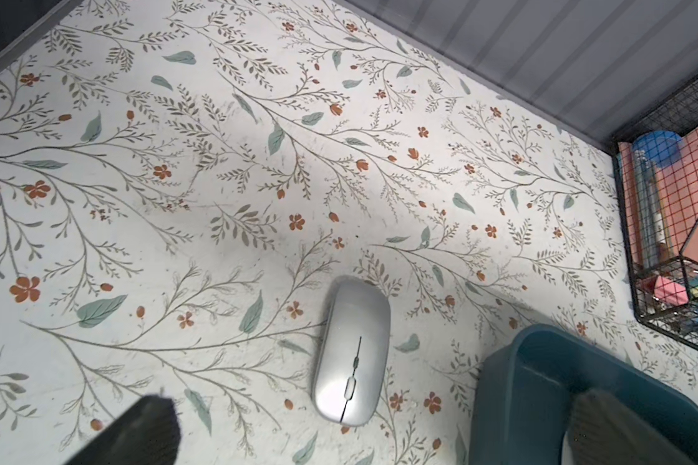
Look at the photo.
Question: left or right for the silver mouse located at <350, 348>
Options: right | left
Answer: left

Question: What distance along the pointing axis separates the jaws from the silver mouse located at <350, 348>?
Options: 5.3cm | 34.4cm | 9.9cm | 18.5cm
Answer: 18.5cm

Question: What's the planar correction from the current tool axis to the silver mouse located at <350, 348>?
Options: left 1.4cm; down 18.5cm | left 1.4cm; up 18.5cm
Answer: left 1.4cm; down 18.5cm

